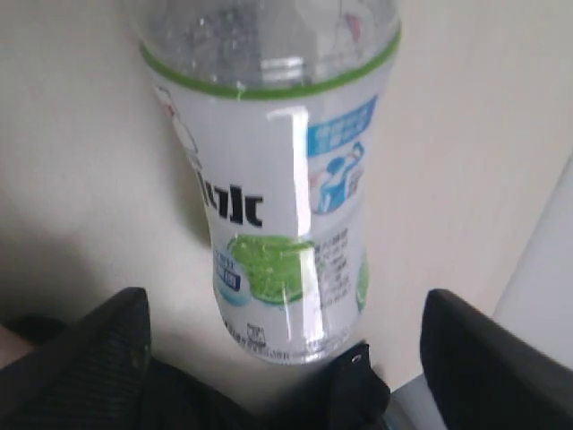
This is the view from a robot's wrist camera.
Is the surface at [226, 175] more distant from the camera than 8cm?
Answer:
Yes
